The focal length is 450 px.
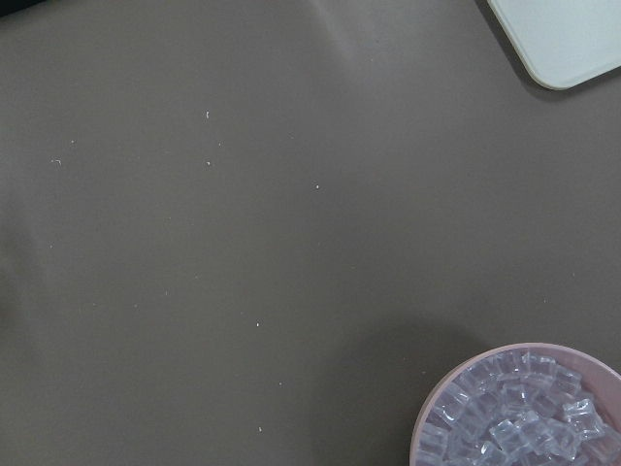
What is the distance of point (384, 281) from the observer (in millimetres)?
455

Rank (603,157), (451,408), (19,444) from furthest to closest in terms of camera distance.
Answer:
1. (603,157)
2. (19,444)
3. (451,408)

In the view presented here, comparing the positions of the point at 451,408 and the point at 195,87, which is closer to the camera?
the point at 451,408

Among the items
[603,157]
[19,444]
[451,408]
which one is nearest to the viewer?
[451,408]

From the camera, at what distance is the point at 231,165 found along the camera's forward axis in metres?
0.476

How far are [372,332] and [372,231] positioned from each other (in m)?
0.101

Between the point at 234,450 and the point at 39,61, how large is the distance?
0.463 m

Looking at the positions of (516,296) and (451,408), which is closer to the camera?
(451,408)

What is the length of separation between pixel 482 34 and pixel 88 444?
588mm

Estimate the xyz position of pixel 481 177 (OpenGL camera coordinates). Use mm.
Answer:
(179, 61, -473)

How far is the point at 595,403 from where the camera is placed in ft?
1.209

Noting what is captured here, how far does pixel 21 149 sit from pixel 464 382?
495 mm

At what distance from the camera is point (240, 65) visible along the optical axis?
0.496 metres

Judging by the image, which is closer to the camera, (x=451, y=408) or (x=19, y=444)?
(x=451, y=408)

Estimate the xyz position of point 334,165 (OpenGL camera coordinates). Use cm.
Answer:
(2.5, 7.4, -47.6)

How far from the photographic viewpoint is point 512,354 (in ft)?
1.196

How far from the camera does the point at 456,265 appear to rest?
457 millimetres

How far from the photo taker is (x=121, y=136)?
0.482 meters

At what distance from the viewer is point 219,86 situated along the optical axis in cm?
49.1

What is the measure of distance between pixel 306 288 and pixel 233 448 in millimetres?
165

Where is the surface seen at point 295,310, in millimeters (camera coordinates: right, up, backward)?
(-15, -74, -450)

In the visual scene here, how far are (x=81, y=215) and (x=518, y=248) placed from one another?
450mm

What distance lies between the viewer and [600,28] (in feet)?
1.646
